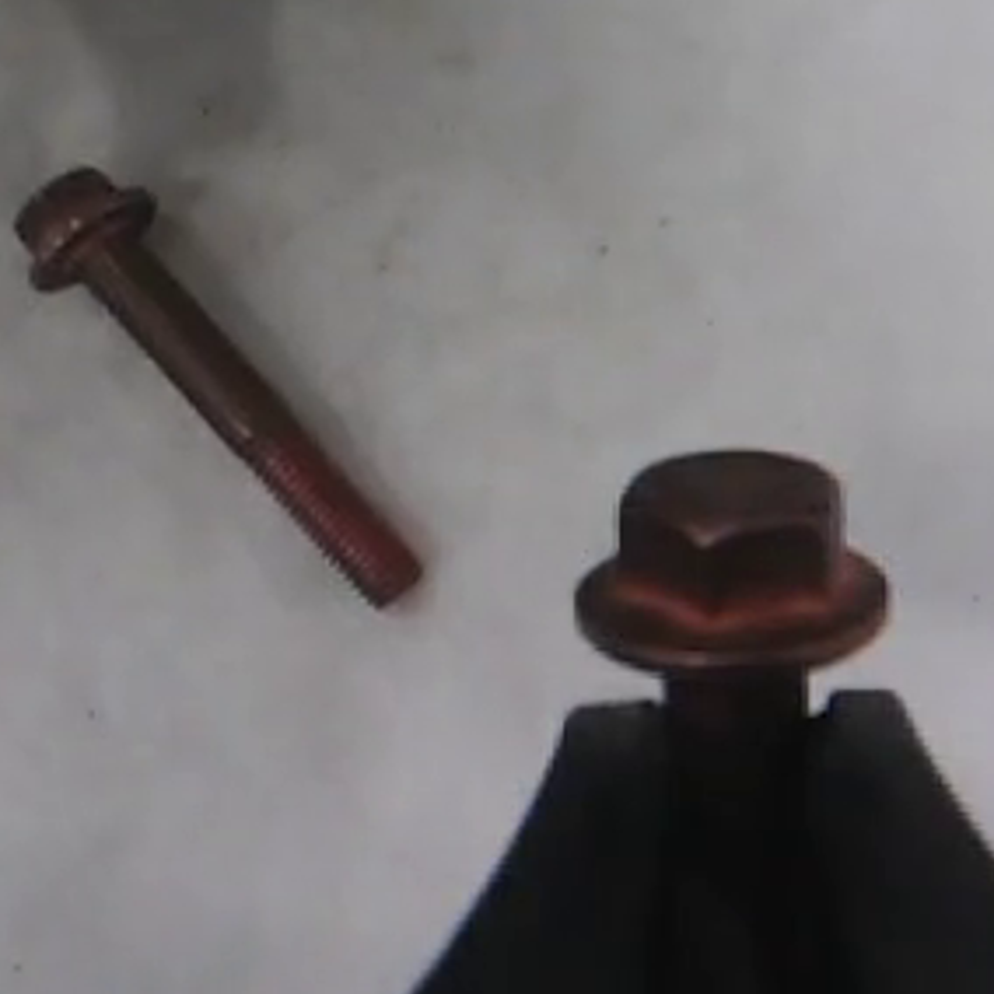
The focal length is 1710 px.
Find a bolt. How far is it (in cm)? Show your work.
Pixel: (82, 225)
Opposite edges: (42, 192), (370, 502)
Size in pixels = sqrt((370 - 42)^2 + (502 - 192)^2) = 451 px
Real size ≈ 6.0 cm
Distance from the camera = focal length * real size / size in pixels = 1710 * 6.0 / 451 = 22.7 cm
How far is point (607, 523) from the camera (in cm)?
23.0
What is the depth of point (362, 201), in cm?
23.6
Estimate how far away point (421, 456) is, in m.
0.23
